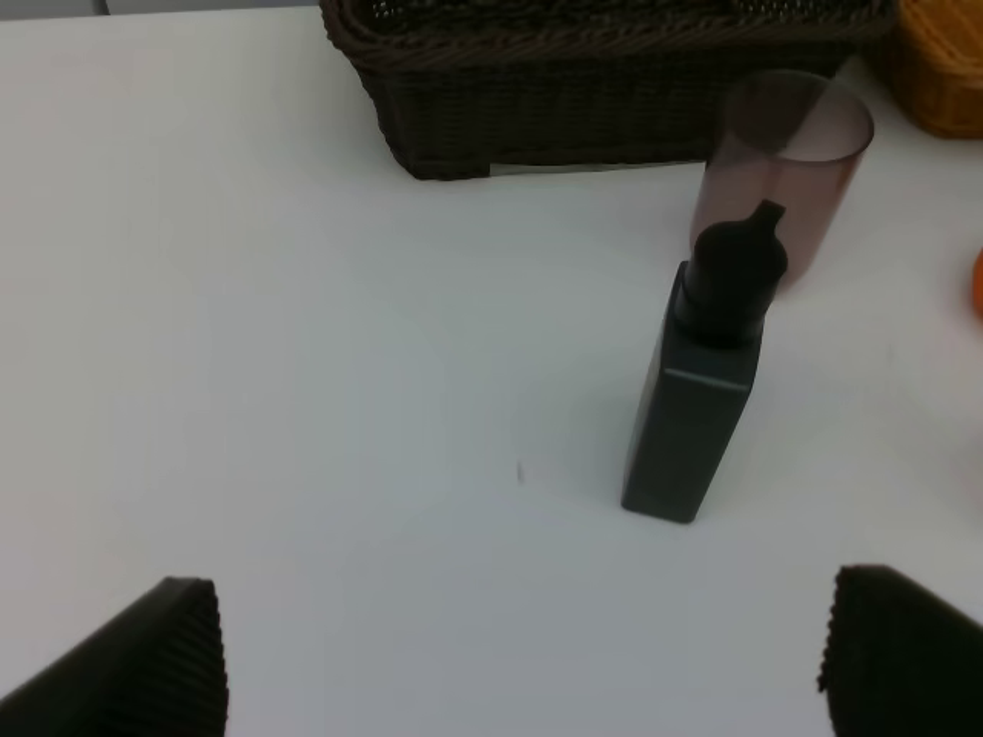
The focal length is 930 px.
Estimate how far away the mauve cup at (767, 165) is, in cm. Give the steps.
Physical size ≈ 6.4 cm
Endpoints: (718, 144), (842, 197)
Size in pixels = √((842 - 718)² + (197 - 144)²) = 135 px
Distance from the camera = focal length × physical size / size in pixels = 930 × 6.4 / 135 = 44.1 cm
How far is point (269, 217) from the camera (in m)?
0.511
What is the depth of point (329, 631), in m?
0.373
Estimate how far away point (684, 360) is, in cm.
33.1
